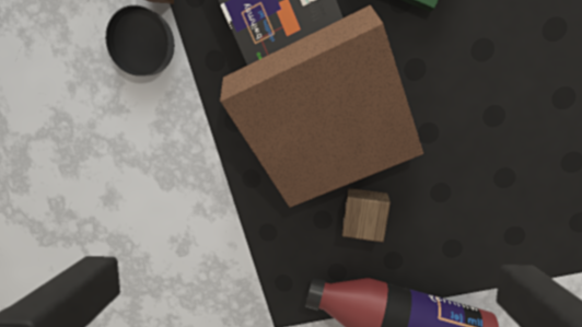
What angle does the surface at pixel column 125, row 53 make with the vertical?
89 degrees
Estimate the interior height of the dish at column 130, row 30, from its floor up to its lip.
0.01 metres
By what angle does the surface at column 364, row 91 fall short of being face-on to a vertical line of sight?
28 degrees
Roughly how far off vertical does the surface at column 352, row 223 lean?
90 degrees
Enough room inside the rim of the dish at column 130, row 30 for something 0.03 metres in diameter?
Yes
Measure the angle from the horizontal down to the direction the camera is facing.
77 degrees
